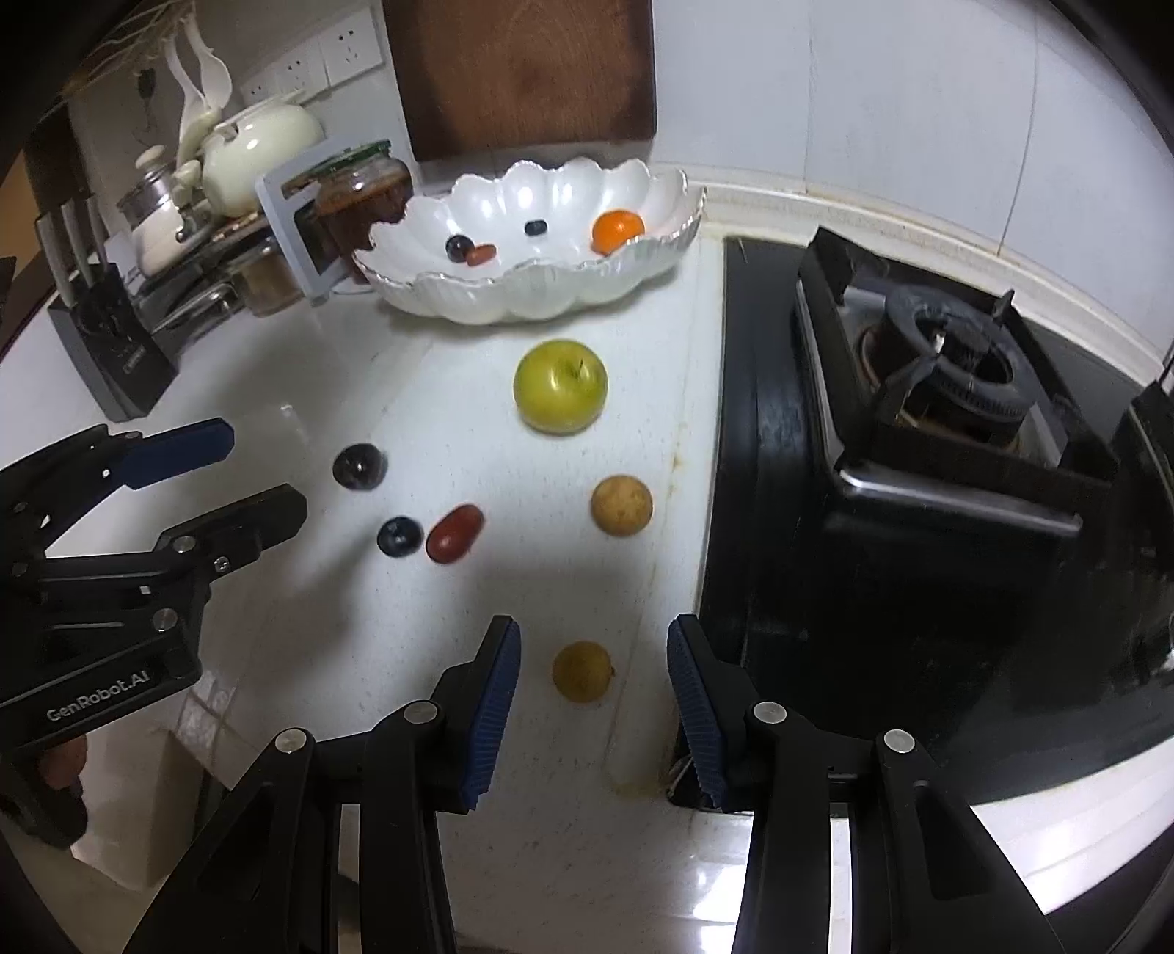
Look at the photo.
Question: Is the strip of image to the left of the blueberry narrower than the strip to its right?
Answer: Yes.

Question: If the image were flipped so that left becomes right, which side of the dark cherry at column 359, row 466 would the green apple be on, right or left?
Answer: Left.

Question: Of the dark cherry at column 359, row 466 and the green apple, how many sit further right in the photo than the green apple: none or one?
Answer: None.

